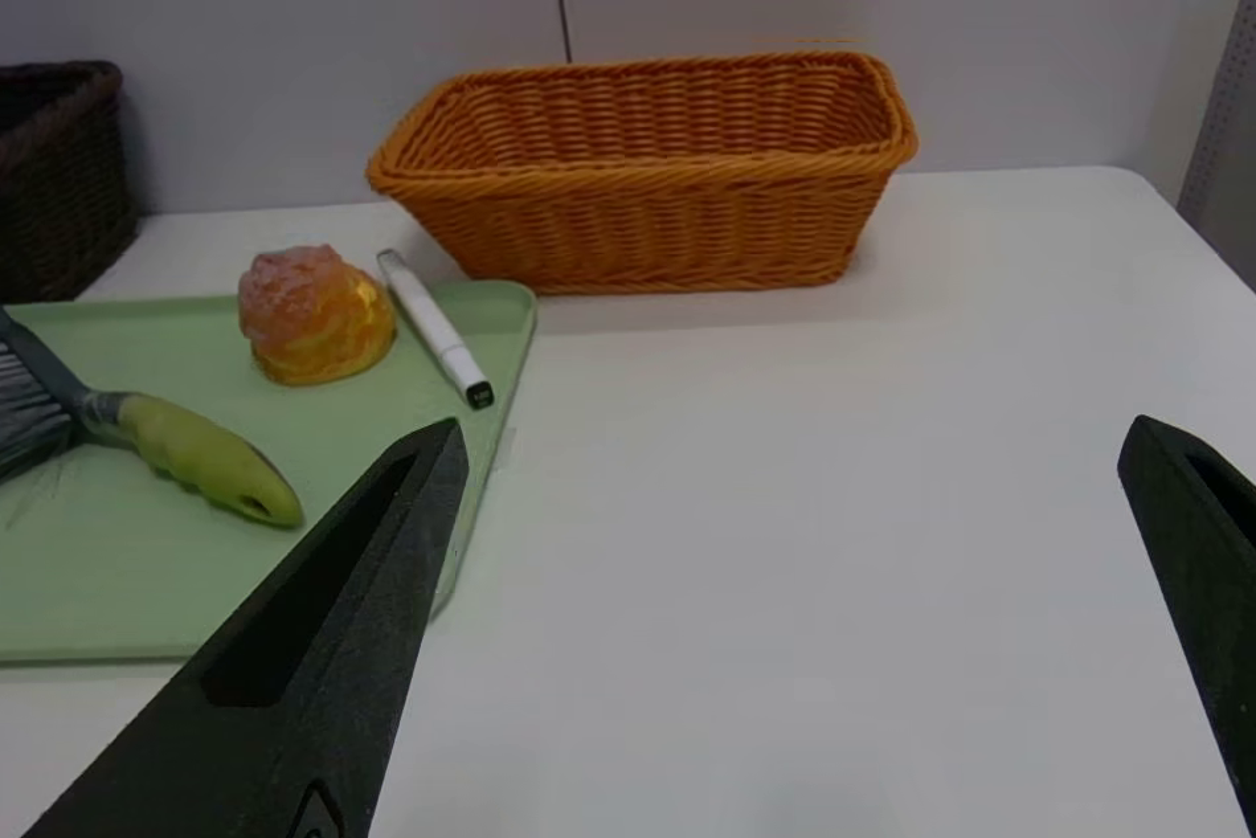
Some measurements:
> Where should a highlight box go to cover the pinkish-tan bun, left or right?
Left
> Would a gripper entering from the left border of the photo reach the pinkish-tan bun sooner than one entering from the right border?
Yes
